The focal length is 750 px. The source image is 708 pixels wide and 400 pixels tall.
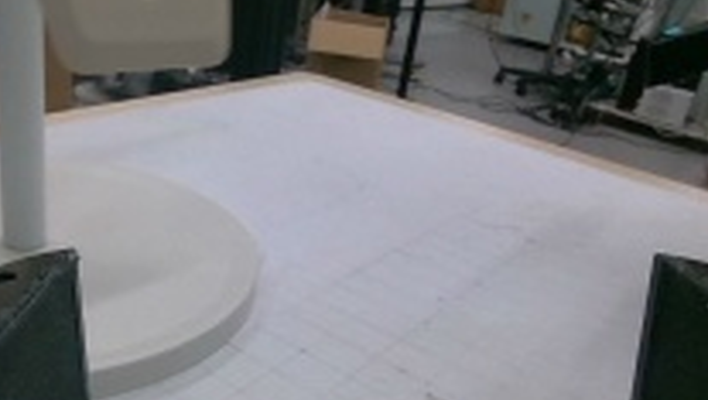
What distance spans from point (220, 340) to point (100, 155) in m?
0.223

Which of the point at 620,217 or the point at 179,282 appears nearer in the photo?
the point at 179,282

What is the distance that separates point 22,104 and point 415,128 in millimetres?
395

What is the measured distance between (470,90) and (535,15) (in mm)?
768

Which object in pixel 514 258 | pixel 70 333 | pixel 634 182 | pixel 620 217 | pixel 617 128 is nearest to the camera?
pixel 70 333

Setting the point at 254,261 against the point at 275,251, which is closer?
the point at 254,261

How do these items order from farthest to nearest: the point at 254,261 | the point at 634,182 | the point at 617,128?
1. the point at 617,128
2. the point at 634,182
3. the point at 254,261

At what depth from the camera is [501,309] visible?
0.361m

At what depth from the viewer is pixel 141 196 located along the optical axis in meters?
0.386

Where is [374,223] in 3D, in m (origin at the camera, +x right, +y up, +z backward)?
(0.011, -0.014, -0.433)

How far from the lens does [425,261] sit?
39.8cm

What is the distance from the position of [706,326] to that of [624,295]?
328mm

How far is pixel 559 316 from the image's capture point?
14.43 inches

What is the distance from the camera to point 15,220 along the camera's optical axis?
30.7cm

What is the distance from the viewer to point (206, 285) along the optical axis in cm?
31.3

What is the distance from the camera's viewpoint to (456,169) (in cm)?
55.2

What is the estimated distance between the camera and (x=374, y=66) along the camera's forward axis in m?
2.771

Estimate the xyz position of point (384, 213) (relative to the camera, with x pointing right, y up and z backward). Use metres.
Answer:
(0.018, -0.009, -0.450)

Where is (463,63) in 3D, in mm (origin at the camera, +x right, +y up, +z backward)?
(580, 731, -4157)

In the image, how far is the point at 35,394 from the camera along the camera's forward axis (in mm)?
84

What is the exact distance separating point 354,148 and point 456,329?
246 mm

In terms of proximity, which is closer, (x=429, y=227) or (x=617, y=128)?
(x=429, y=227)

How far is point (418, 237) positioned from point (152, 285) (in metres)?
0.172
